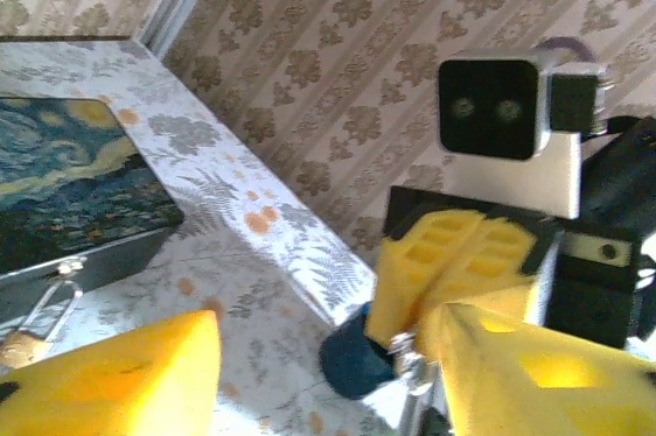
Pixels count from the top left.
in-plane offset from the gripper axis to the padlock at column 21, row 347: left: 9.0 inches; down: 8.0 inches
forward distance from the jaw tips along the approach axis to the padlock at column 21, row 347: 6.9 inches
